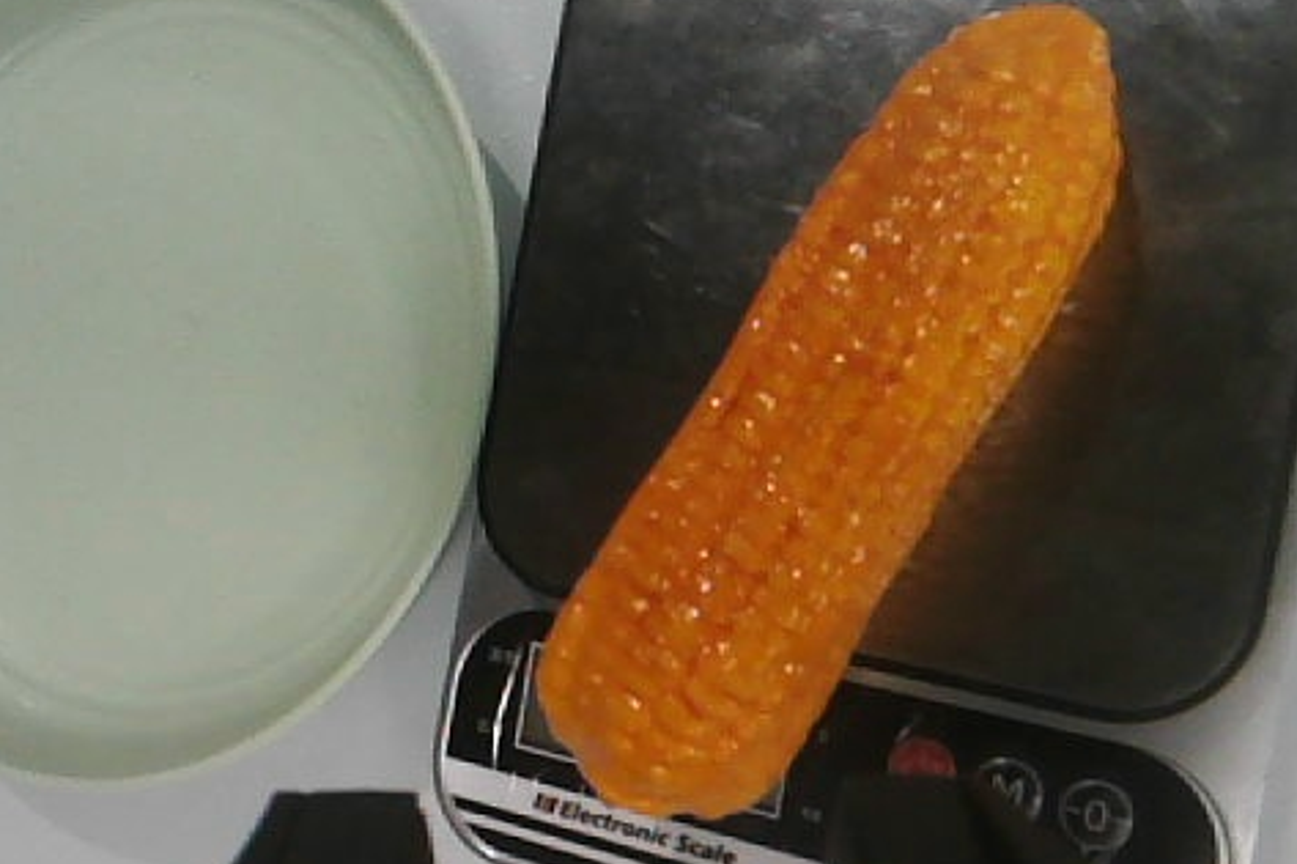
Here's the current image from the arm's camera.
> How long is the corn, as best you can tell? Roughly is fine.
Looks like 5 inches.
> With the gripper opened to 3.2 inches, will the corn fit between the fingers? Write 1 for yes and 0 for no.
1
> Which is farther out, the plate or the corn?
The plate is further.
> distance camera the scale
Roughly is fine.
9 inches.
